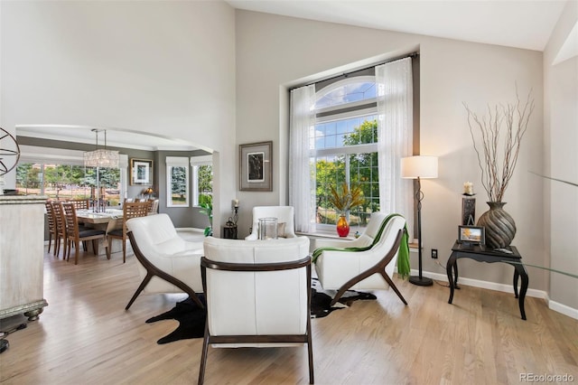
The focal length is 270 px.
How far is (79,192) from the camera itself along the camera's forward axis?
22.3ft

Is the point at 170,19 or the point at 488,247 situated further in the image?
the point at 170,19

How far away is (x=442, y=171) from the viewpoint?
348 cm

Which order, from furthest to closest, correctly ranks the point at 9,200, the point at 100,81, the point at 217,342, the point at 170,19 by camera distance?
the point at 170,19 > the point at 100,81 > the point at 9,200 > the point at 217,342

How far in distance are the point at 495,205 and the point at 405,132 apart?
1.51 meters

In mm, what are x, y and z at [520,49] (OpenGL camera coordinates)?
(2552, 1577, -2996)

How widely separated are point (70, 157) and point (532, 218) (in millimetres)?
8668

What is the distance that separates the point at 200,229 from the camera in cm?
784

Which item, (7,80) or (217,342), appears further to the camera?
(7,80)

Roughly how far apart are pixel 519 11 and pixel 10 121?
5071mm

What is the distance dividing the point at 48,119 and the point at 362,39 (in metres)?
4.25

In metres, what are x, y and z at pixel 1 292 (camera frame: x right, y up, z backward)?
(-2.48, -0.86, -2.34)

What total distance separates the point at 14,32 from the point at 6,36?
101mm

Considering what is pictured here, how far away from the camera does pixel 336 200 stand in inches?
174

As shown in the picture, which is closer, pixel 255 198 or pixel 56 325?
pixel 56 325

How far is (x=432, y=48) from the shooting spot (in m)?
3.51

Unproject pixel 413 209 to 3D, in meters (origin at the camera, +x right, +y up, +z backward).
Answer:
(1.73, -0.23, -3.79)

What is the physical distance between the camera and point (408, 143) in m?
3.80

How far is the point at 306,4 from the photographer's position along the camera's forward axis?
3961 millimetres

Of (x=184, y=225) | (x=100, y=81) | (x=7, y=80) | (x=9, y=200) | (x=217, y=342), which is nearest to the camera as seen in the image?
(x=217, y=342)

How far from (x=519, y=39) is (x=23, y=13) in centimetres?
529

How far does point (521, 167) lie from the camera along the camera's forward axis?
3.02m

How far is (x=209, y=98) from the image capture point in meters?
4.96
